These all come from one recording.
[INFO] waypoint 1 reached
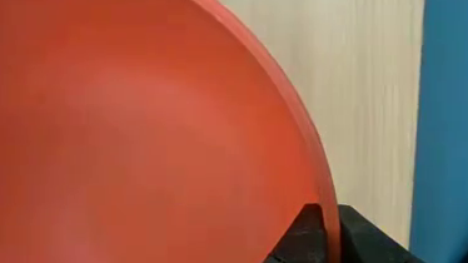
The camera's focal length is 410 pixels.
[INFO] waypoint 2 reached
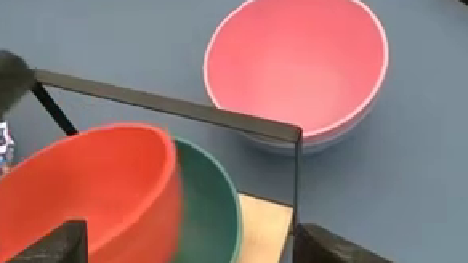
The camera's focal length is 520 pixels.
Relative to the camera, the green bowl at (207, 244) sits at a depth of 37.3 centimetres.
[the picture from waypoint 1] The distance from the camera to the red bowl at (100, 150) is 14.5 centimetres.
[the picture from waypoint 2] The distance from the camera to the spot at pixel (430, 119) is 50.0 centimetres.
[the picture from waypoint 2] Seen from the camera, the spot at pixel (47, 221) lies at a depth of 35.8 centimetres.
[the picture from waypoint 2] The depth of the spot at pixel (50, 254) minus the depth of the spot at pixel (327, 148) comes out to -41.4 centimetres.
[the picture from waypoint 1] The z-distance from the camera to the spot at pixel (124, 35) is 12.5 centimetres.
